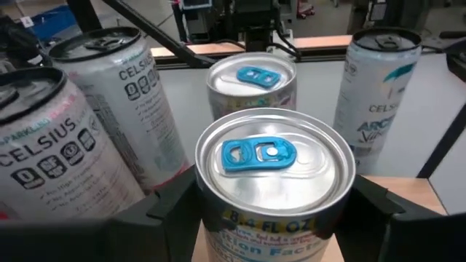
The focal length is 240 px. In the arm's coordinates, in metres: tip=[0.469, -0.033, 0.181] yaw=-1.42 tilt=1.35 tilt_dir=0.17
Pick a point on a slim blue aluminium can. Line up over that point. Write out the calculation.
Slim blue aluminium can: pixel (384, 48)
Spot straight below the gripper: (256, 172)
Offset right in the image ≈ 0.117 m
Offset up in the image ≈ 0.120 m
Image right, in the arm's axes = (cos(yaw), sin(yaw)) = (cos(-1.42), sin(-1.42)) = (0.150, -0.989)
Image up, in the arm's axes = (-sin(yaw), cos(yaw)) = (0.989, 0.150)
Move = offset right · image right + offset up · image up = 0.117 · (0.150, -0.989) + 0.120 · (0.989, 0.150) = (0.136, -0.098) m
Target = tip + move = (0.469, -0.033) + (0.136, -0.098) = (0.605, -0.131) m
Distance to move = √(0.136² + (-0.098)²) = 0.168 m
Lined up before moving (within 0.02 m)? 0.168 ≥ 0.02, so no
